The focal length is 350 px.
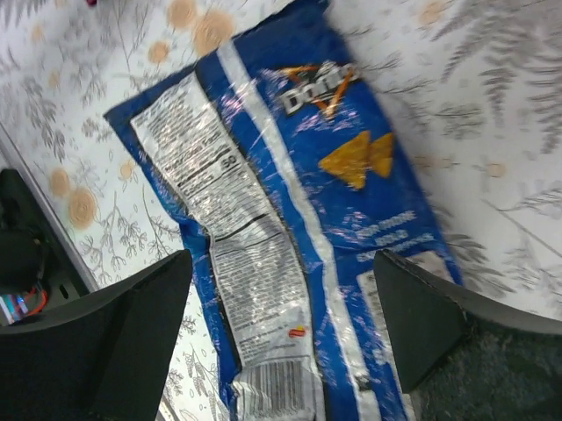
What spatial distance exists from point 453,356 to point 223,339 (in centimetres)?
18.8

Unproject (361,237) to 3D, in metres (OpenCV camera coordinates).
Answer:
(0.047, 0.014, 0.209)

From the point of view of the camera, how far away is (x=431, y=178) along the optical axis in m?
0.22

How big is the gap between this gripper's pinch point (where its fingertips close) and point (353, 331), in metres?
0.09

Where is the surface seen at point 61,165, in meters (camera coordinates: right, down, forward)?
(-0.222, -0.049, 0.339)

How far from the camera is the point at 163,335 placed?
116 millimetres

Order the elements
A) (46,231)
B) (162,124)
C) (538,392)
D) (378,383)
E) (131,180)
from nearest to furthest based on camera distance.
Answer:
(538,392) → (378,383) → (162,124) → (131,180) → (46,231)

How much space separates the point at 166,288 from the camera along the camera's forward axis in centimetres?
11.9

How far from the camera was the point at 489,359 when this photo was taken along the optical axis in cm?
6.6

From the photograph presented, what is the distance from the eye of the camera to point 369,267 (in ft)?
0.68

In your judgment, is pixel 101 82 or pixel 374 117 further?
pixel 101 82

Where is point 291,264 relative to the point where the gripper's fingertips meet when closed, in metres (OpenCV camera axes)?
(0.006, 0.016, 0.092)

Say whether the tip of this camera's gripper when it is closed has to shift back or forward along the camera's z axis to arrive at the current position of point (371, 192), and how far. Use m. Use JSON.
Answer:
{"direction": "forward", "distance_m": 0.057}

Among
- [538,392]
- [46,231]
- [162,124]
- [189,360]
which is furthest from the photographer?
[46,231]

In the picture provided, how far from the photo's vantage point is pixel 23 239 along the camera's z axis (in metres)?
0.32

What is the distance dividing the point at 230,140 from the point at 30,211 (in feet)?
0.81

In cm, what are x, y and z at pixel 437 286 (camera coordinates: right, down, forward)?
(4.4, 2.1, 9.8)

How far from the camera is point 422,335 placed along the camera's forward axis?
9.8 cm

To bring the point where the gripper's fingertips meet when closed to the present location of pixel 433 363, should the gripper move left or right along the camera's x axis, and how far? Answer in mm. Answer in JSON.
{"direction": "right", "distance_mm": 41}

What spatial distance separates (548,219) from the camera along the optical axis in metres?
0.19

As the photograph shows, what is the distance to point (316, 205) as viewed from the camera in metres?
0.22

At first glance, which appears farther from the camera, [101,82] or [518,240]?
[101,82]

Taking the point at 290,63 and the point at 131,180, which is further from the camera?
the point at 131,180

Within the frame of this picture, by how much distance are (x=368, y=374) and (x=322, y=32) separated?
209 millimetres

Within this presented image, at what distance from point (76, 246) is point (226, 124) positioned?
211 mm

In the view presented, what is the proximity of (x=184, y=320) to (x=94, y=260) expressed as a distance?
113 millimetres

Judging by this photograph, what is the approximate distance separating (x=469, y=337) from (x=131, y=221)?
0.29 meters
